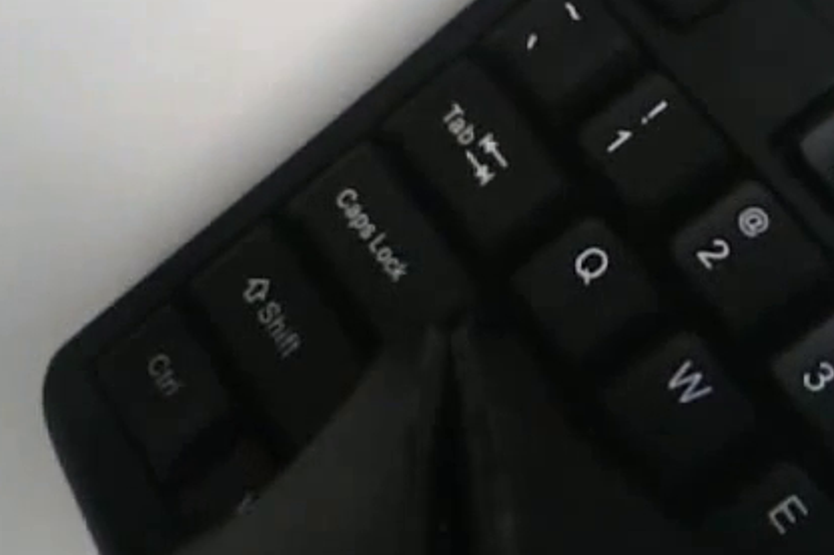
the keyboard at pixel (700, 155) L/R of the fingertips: right
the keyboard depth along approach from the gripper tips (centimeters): 2.2
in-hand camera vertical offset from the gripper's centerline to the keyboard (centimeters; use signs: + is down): -3.0
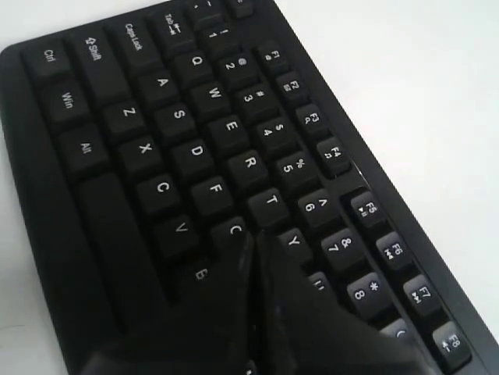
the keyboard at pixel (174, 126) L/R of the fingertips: left
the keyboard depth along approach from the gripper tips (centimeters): 6.2
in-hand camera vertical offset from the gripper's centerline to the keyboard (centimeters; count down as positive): -3.3
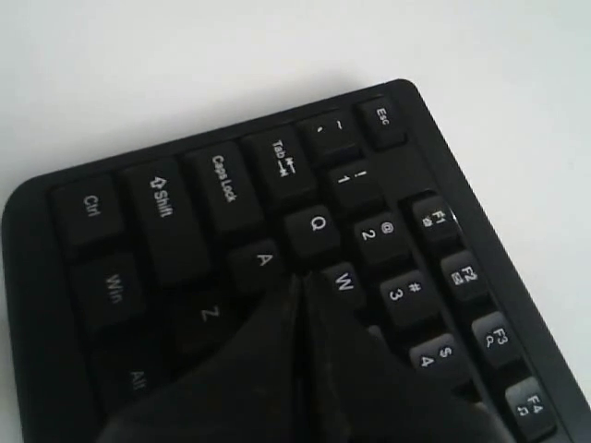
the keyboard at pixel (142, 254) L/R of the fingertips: left
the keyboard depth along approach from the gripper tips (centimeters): 1.4
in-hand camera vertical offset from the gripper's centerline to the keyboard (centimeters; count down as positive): -1.6
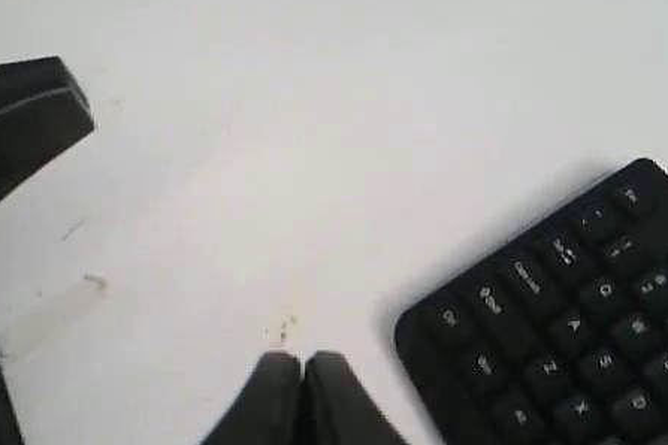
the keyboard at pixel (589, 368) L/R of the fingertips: right
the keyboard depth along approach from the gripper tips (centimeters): 15.9
